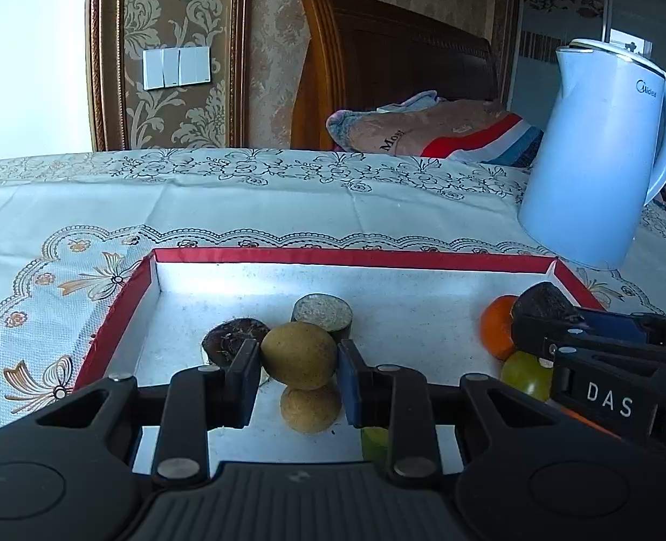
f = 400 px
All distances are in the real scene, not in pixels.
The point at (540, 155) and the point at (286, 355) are 39.3 centimetres apart.
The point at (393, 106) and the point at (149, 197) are 115.2 centimetres apart.
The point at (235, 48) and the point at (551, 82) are 311.9 centimetres apart.
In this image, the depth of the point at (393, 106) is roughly 134.1 centimetres.
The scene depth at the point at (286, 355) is 14.5 centimetres.
